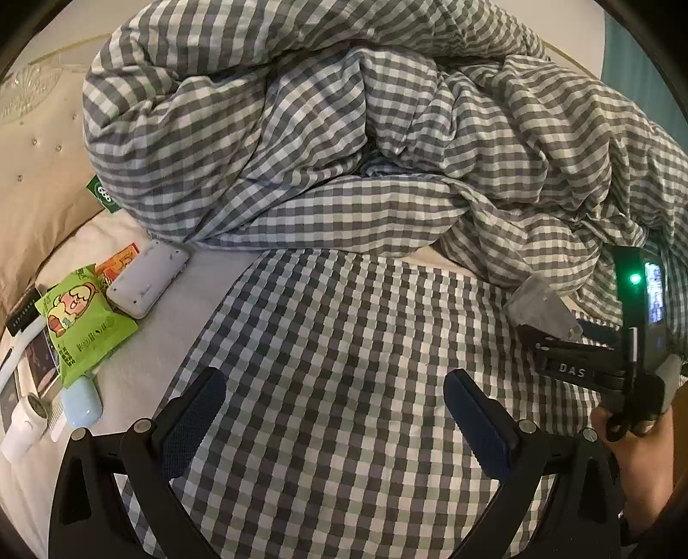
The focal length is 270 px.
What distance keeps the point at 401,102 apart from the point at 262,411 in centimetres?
31.2

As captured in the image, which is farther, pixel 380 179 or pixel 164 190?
pixel 380 179

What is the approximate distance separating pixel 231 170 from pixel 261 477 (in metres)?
0.262

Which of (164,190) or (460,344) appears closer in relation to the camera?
(164,190)

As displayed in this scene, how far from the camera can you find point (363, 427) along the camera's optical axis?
0.182 meters

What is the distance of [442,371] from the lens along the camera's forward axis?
0.712 feet

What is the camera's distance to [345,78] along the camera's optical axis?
0.617ft

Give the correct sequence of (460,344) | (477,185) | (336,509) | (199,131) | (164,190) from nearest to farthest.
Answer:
(336,509) < (199,131) < (164,190) < (460,344) < (477,185)

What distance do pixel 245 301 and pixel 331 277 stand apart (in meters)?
0.088

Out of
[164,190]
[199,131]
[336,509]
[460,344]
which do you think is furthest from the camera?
[460,344]

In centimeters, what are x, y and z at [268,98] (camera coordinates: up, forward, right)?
(18.9, 20.0, -6.4)

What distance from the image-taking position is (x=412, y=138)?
24.5 cm

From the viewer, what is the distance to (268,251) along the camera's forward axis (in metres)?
0.287

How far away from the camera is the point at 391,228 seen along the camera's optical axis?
0.273 meters

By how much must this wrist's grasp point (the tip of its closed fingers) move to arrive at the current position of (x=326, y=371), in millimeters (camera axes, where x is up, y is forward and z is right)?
(-28, 82, -6)

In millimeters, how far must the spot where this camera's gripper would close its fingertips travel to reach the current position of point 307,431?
81

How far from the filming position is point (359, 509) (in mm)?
137

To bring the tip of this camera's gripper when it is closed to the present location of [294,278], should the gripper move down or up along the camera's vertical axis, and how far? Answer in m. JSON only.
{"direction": "up", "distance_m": 0.050}

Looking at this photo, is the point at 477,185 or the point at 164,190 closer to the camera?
the point at 164,190

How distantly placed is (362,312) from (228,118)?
21.9 cm

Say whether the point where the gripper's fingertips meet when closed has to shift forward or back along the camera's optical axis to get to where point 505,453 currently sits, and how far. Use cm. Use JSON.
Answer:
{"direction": "back", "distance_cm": 7.3}

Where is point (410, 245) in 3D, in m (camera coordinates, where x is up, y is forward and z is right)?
(0.055, 0.285, 0.085)

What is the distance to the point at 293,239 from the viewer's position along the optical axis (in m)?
0.273

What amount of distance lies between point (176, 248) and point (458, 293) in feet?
1.090

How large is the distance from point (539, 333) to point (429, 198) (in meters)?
0.173

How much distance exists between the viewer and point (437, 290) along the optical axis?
274 mm

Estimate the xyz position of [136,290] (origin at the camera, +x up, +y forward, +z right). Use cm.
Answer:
(0.4, 22.9, -21.4)
